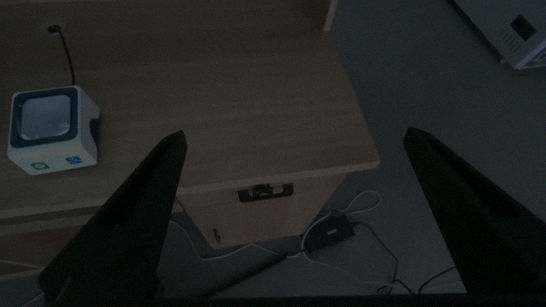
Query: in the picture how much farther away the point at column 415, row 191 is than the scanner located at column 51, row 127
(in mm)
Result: 804 millimetres.
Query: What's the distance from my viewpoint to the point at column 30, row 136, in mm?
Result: 374 millimetres.
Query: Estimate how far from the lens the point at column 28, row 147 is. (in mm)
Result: 366 millimetres.
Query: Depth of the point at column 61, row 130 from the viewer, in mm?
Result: 379 millimetres.
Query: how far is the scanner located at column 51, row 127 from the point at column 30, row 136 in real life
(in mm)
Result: 27 millimetres.
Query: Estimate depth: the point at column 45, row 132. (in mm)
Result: 377 millimetres.
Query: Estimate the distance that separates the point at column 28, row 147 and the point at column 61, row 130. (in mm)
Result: 44 millimetres.
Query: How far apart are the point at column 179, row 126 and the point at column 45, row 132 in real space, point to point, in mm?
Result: 175 millimetres.
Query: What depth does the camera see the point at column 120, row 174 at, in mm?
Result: 394 millimetres.
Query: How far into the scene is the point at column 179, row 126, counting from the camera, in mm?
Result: 441 millimetres.
